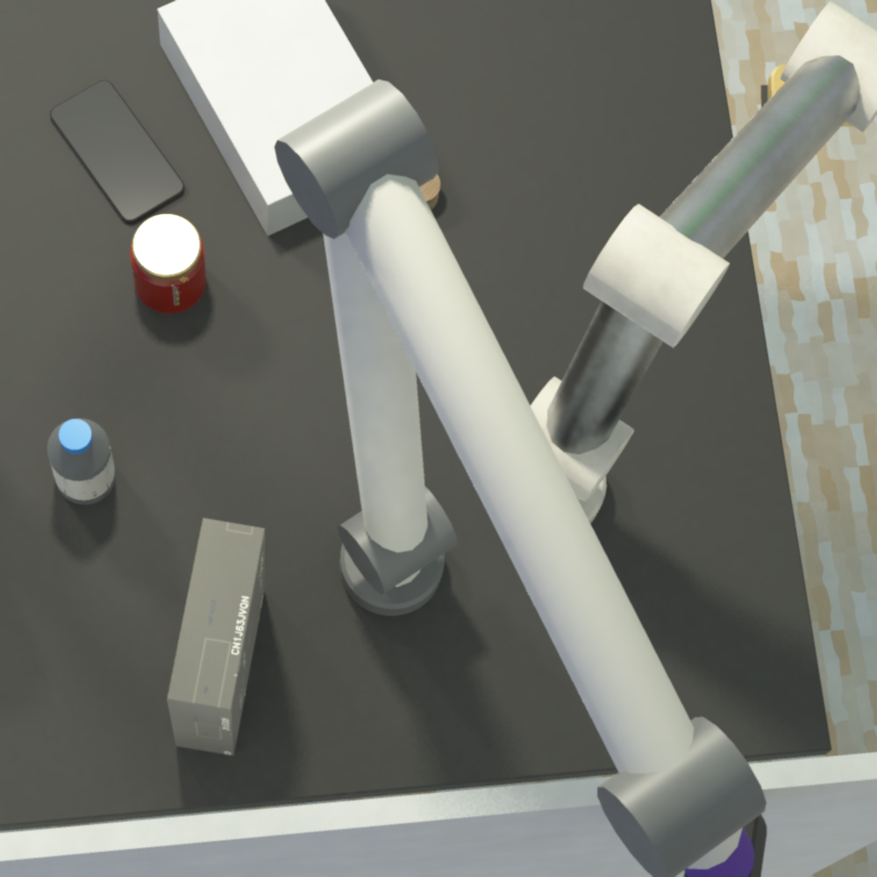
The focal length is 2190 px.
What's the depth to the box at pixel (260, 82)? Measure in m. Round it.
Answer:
2.2 m
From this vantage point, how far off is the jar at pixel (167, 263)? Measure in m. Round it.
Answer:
2.1 m
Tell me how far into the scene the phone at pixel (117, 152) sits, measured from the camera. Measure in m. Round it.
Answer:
2.3 m
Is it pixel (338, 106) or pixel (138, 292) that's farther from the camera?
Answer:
pixel (138, 292)
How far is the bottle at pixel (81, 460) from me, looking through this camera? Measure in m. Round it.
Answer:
2.1 m
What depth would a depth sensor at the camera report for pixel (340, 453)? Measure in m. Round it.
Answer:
2.2 m
